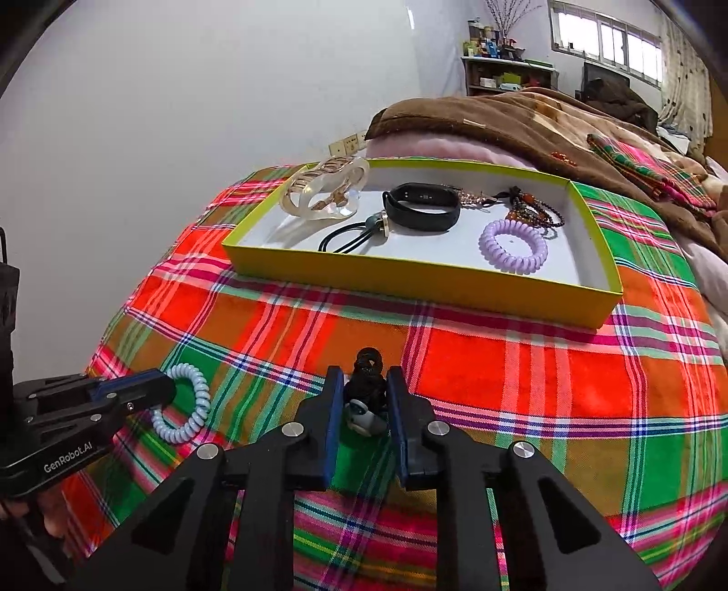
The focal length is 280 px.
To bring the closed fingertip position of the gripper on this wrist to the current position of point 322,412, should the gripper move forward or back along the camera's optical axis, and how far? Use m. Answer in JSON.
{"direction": "back", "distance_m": 0.043}

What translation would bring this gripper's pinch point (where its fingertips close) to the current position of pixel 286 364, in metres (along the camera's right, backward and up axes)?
(-0.044, -0.027, 0.002)

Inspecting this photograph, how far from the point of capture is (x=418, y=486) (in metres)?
0.065

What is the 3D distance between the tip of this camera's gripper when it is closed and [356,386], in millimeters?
14

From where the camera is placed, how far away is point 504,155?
1.170ft

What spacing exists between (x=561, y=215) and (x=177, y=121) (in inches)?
37.57

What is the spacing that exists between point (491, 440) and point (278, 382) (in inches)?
4.56

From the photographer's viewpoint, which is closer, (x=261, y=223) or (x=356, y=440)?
(x=356, y=440)

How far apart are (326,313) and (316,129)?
3.599 ft

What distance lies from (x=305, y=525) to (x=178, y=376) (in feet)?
0.420

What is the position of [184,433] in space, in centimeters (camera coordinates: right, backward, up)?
(-10.6, -13.0, -7.6)

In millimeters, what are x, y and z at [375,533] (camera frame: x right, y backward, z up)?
(6, -89, -96)

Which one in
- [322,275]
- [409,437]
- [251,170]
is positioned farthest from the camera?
[251,170]

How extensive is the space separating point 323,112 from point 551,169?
974 millimetres

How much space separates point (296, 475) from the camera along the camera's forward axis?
6.3 centimetres

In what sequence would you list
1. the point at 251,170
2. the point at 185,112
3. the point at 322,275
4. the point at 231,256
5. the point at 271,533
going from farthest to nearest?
the point at 251,170, the point at 185,112, the point at 231,256, the point at 322,275, the point at 271,533

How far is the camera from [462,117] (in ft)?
1.283

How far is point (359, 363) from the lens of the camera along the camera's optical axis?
0.124 metres

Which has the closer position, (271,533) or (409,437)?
(271,533)

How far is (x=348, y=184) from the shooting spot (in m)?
0.239

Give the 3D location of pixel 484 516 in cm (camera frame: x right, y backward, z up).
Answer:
(2.6, -4.3, -4.5)

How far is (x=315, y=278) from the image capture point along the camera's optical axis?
0.610ft

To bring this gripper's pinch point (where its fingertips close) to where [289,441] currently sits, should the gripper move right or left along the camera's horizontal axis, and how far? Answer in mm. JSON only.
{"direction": "left", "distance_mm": 21}

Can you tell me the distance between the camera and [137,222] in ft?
2.062

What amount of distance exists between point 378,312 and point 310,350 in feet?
0.153

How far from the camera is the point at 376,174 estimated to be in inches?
10.41

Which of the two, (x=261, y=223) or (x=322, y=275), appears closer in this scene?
(x=322, y=275)
